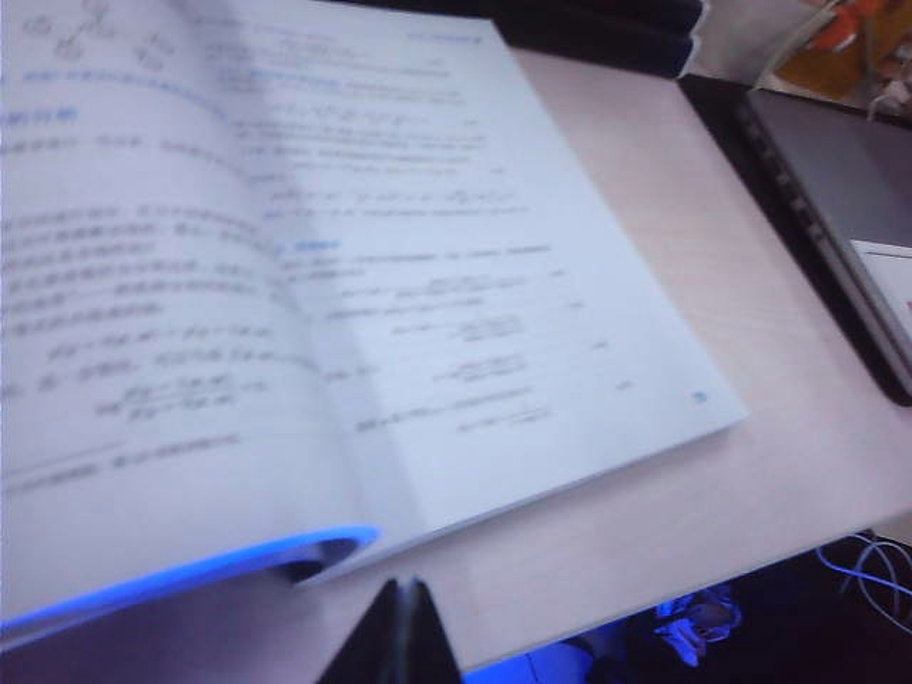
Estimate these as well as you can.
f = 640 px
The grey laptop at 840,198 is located 40.7 centimetres from the end effector's fingertips.
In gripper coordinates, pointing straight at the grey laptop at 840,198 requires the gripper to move down.
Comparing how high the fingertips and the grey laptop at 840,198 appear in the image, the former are lower.
